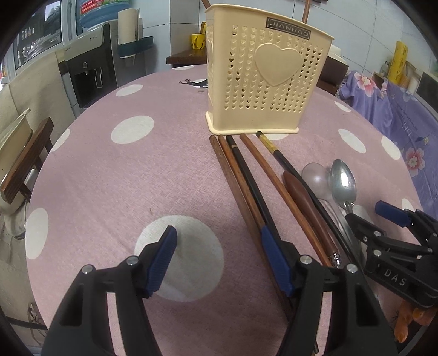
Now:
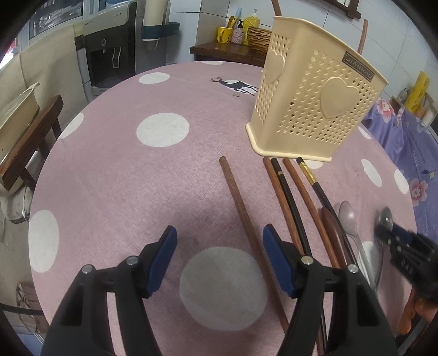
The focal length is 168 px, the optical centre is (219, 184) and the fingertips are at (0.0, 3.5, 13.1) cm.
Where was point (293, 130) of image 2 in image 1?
[242, 105]
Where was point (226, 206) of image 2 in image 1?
[180, 180]
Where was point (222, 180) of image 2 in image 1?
[178, 160]
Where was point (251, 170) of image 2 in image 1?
[207, 148]
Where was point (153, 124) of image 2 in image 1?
[124, 126]
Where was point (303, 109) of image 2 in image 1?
[243, 82]
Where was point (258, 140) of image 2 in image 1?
[213, 123]
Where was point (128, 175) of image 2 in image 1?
[102, 168]
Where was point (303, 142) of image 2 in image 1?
[259, 116]
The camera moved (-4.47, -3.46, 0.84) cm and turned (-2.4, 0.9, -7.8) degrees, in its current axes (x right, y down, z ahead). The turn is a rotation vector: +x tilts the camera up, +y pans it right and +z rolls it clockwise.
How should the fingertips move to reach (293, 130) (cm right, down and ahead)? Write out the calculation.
Match in image 1: (242, 105)
Lens distortion: too large to triangulate
Depth by eye ≈ 16.3 cm
Right of the camera ≈ 8.0 cm
Down from the camera ≈ -5.8 cm
From the fingertips = (right, down, depth) - fingertips = (8.0, -5.8, 16.3) - (0.0, 3.5, 13.1) = (8.0, -9.3, 3.2) cm
Between the fingers? no
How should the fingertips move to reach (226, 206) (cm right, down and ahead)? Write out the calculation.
Match in image 1: (180, 180)
Lens distortion: small
Without the rotation = (180, 180) rotated by (2.4, -0.9, 7.8) degrees = (179, 167)
Parallax in x = 179 - 226 = -47 px
Pixels from centre = 179 - 219 = -40 px
Depth = (focal length × move right - pixels from centre × move ahead) / parallax = (168 × (-4.47) - (-40) × 0.84) / (-47) = (-750.96 - (-33.6)) / (-47) = -717.36 / (-47) = 15.3 cm
Right of the camera = (x - centre x) × depth / focal length = (226 - 219) × 15.3 / 168 = 0.6 cm
Down from the camera = (y - centre y) × depth / focal length = (206 - 184) × 15.3 / 168 = 2.0 cm
From the fingertips = (right, down, depth) - fingertips = (0.6, 2.0, 15.3) - (0.0, 3.5, 13.1) = (0.6, -1.5, 2.2) cm
Between the fingers? no
